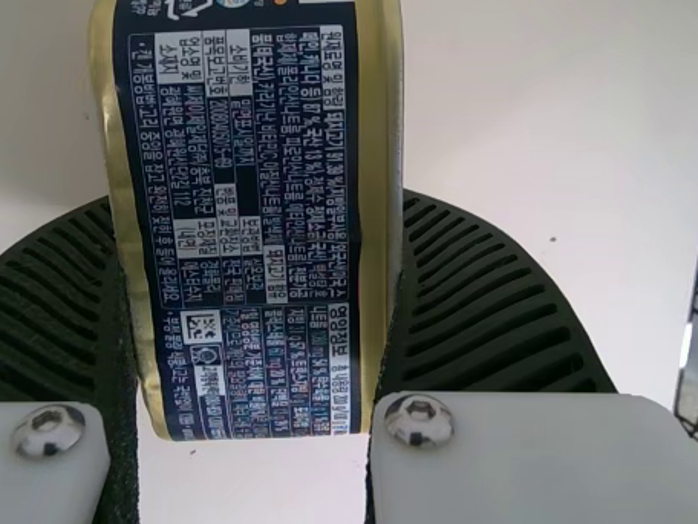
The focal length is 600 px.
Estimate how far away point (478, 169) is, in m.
0.193
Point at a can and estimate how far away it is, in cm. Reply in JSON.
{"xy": [239, 314], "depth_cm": 10.1}
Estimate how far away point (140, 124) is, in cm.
9.2
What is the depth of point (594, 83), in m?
0.199
